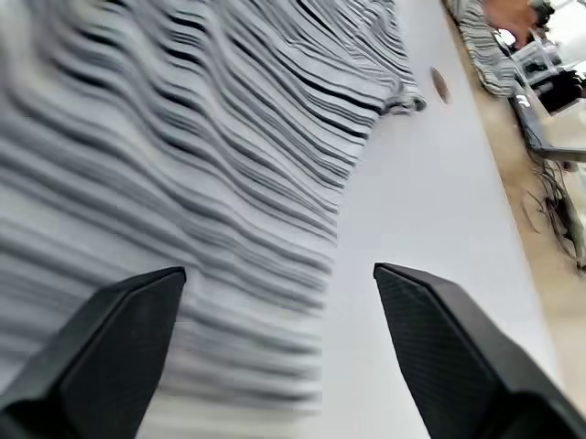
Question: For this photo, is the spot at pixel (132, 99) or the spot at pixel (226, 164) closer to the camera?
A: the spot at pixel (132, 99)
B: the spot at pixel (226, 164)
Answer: A

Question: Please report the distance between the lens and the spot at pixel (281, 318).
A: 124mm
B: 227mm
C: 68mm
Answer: A

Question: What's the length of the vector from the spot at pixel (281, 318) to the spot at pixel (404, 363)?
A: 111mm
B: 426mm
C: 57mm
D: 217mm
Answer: C

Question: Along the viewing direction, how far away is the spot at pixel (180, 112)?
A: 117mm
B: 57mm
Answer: A

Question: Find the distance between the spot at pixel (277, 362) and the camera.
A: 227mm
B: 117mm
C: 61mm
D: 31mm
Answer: B

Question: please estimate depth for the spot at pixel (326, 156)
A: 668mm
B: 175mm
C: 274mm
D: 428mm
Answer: B

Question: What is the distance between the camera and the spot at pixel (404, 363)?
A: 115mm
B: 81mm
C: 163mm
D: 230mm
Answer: B

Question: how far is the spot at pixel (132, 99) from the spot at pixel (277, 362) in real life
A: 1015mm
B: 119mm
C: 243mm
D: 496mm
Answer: B

